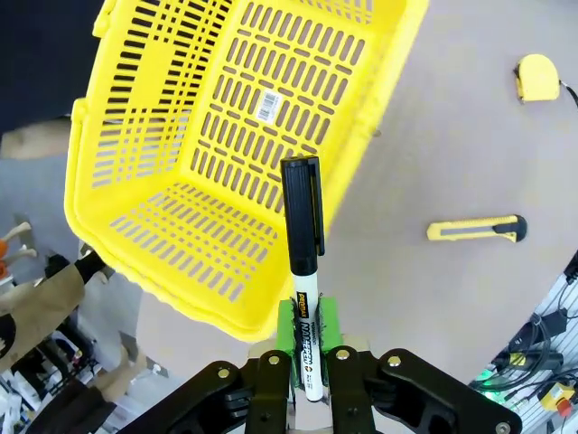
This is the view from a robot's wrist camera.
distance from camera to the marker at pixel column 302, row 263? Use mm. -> 131 millimetres
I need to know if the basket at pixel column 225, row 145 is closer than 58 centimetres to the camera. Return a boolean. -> true
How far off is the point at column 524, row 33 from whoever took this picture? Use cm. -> 28.4 centimetres
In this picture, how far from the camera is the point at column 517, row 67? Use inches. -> 11.7 inches
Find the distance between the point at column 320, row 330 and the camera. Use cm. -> 12.9 centimetres
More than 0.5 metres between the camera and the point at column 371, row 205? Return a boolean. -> false
